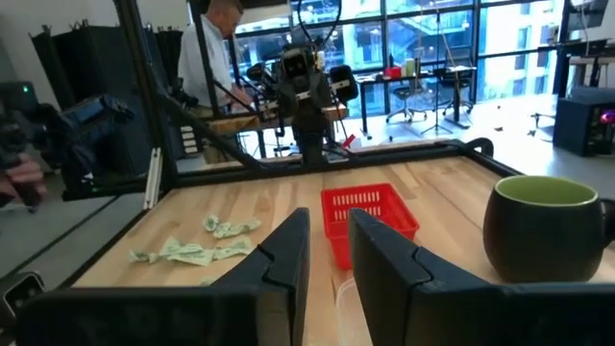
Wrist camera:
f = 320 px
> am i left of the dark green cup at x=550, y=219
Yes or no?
Yes.
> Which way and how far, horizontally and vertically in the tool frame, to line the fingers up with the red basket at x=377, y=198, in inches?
4.1 in to the right / 6.4 in down.
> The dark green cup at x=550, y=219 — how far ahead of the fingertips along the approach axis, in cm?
15.5 cm.
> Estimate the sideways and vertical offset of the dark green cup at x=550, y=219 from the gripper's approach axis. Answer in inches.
8.4 in to the right / 3.3 in down.
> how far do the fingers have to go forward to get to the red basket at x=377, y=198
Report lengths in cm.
36.6 cm.
